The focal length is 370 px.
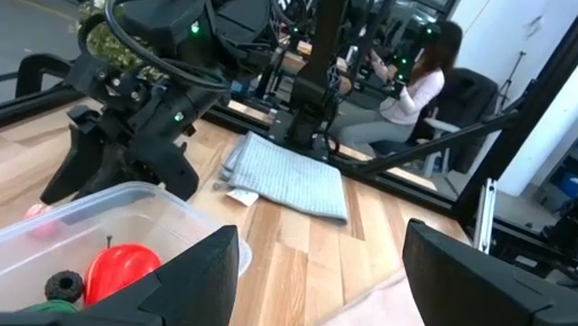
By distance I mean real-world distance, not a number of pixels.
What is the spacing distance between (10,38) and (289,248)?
3.559 metres

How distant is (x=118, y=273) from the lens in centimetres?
24.5

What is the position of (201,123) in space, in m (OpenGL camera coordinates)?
(-0.164, 0.073, -0.693)

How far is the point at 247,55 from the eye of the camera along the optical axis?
1.226ft

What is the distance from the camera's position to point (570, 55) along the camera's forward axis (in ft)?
2.082

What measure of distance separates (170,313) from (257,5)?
1.293ft

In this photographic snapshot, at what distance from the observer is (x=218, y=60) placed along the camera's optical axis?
0.361 meters

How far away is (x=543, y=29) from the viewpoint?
422.3 cm

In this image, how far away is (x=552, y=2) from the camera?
4136 millimetres

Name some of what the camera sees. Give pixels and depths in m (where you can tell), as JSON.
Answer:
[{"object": "seated person", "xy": [412, 85]}, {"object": "pepper", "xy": [120, 269], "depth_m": 0.248}]

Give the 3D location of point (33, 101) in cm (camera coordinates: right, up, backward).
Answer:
(-34.0, 8.2, -48.9)

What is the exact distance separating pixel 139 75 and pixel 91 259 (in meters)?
0.161

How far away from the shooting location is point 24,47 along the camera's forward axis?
2931 millimetres

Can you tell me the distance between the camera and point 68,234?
0.238 meters

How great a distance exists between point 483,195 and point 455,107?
214.9cm

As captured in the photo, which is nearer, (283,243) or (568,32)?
(283,243)

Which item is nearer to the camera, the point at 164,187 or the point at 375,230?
the point at 164,187

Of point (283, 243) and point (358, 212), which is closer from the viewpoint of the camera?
point (283, 243)
